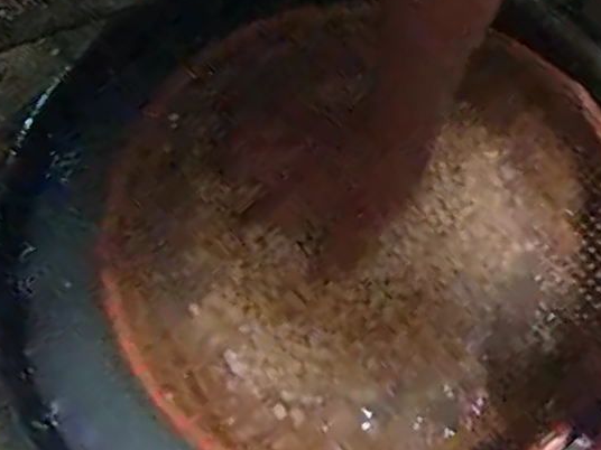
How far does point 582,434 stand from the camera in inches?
15.58

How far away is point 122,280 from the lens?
1.577ft

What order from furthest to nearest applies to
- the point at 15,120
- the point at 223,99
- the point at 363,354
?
the point at 15,120
the point at 223,99
the point at 363,354

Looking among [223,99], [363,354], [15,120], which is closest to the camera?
[363,354]

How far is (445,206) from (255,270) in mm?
148

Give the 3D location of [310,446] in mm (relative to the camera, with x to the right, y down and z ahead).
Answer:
(7, 138, 438)

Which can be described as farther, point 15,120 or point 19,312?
point 15,120

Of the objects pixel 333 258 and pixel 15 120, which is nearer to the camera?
pixel 333 258

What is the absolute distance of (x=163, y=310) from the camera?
47.1cm

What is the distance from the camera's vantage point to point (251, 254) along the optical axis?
0.480 metres

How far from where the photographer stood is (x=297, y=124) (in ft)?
1.724

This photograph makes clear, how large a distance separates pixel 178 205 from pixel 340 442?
198 mm

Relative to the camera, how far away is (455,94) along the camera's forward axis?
1.746 ft

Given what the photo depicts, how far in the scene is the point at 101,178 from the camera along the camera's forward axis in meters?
0.496

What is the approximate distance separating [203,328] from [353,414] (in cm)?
11.4

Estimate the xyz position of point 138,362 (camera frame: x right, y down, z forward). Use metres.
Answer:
(-0.099, 0.084, 0.431)

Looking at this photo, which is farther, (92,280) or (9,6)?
(9,6)

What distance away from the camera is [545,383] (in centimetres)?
44.2

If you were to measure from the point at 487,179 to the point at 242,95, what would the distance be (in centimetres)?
19.8

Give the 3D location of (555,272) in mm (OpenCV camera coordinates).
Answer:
(182, 34, 479)

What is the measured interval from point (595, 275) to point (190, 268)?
282 millimetres

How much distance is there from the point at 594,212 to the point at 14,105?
0.510 metres

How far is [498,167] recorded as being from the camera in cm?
51.4
